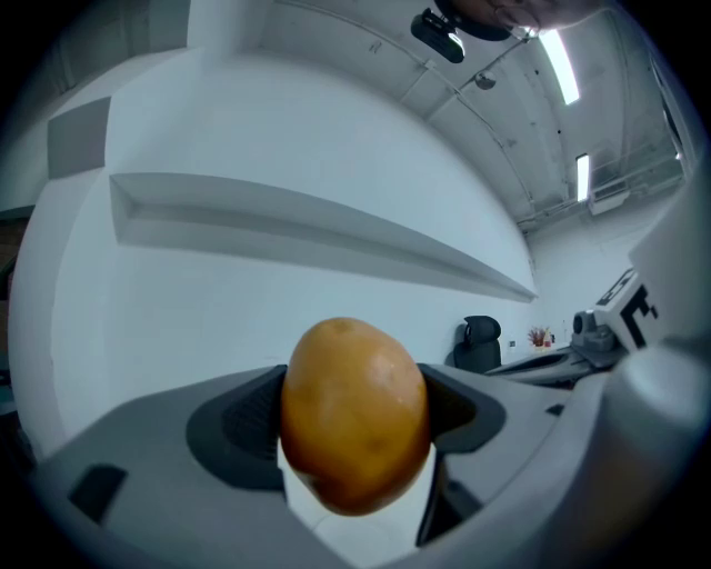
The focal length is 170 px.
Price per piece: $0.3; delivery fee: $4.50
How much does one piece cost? $0.3 per piece
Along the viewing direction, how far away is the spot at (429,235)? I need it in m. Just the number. 0.617
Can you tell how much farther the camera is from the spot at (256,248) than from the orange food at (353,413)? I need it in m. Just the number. 0.385
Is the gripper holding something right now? Yes, it is holding a rounded, fruit-like item between its jaws.
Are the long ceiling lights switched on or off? The ceiling lights are switched on.
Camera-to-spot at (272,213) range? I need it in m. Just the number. 0.465
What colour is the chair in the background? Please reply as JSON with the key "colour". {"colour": "black"}
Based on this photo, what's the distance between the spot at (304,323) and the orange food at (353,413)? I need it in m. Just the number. 0.444
